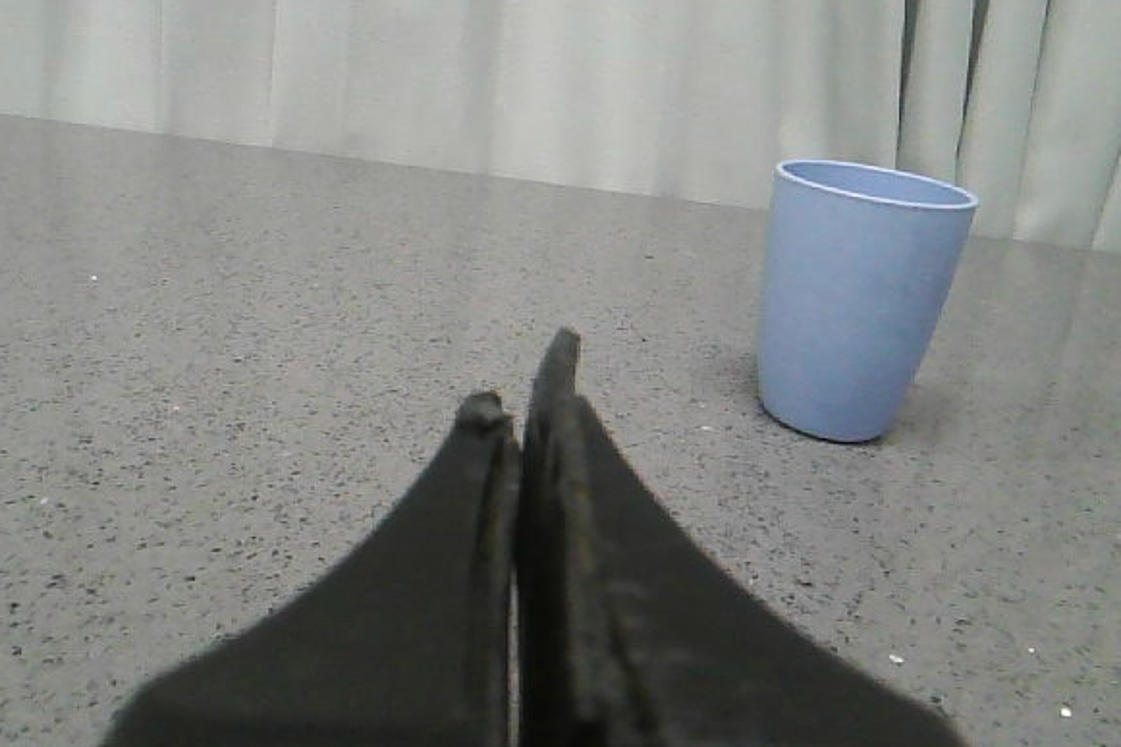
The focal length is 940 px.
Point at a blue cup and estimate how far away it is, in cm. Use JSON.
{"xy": [867, 240], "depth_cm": 35.6}
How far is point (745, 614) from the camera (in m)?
0.073
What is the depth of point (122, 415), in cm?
34.2
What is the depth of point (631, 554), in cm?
8.1
